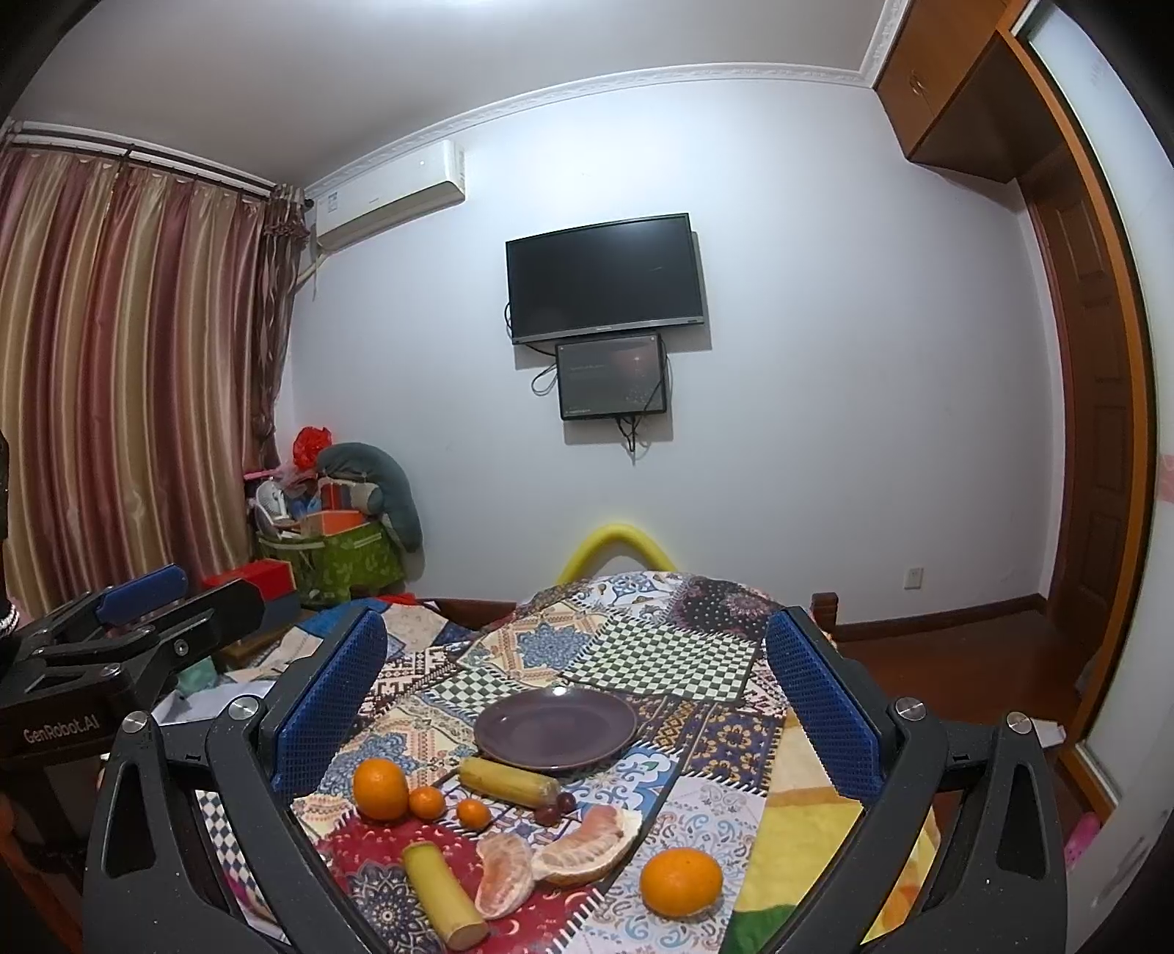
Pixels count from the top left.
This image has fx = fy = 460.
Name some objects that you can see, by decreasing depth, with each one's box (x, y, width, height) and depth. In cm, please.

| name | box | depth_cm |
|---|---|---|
| green basket | [258, 522, 146, 86] | 158.4 |
| white air conditioner | [316, 140, 149, 111] | 157.0 |
| small black monitor | [556, 333, 112, 87] | 156.7 |
| black television | [506, 214, 198, 130] | 149.6 |
| dark purple plate | [474, 686, 163, 86] | 49.9 |
| red grape | [533, 805, 29, 22] | 34.0 |
| orange fruit | [408, 786, 38, 35] | 33.7 |
| orange fruit | [456, 798, 36, 33] | 32.7 |
| orange fruit | [352, 758, 56, 63] | 32.2 |
| peeled pomelo segment | [531, 806, 112, 80] | 27.3 |

